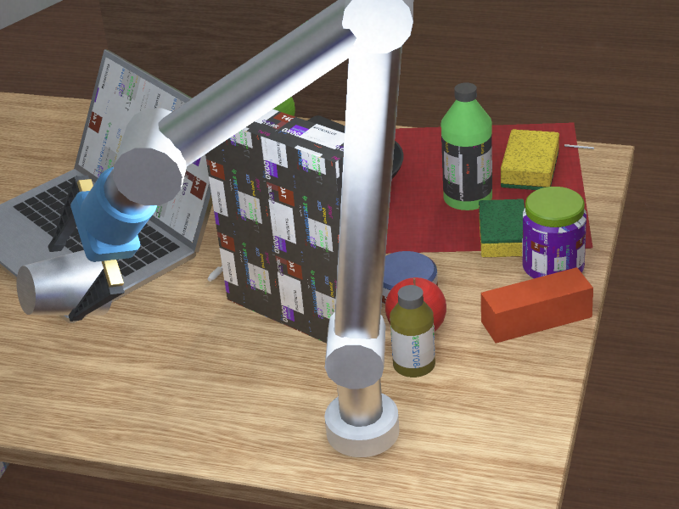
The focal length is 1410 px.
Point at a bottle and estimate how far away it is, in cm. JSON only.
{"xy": [466, 151], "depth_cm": 193.7}
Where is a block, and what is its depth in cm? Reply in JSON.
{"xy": [536, 304], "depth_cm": 174.4}
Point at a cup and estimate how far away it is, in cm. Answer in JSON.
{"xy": [58, 284], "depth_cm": 150.5}
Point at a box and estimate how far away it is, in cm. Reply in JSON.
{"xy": [280, 219], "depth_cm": 170.7}
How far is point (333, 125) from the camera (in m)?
2.191
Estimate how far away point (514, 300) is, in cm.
174.8
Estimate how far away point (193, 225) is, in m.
1.943
